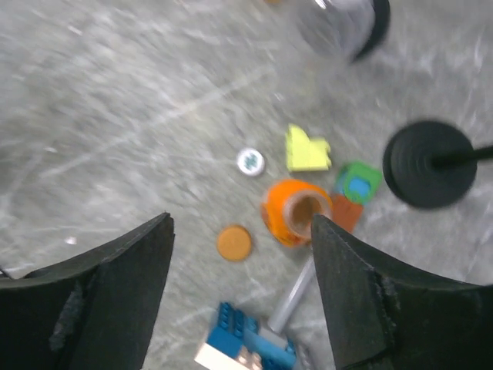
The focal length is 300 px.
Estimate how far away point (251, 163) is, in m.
0.342
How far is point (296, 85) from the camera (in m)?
0.361
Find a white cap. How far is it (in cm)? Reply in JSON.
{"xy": [250, 162], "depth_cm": 34.2}
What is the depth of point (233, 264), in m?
0.347
